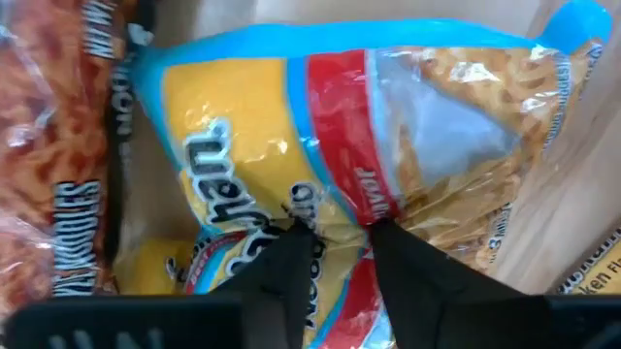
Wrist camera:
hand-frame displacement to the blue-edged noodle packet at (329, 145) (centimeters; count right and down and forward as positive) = (-0.6, -3.6, -2.0)
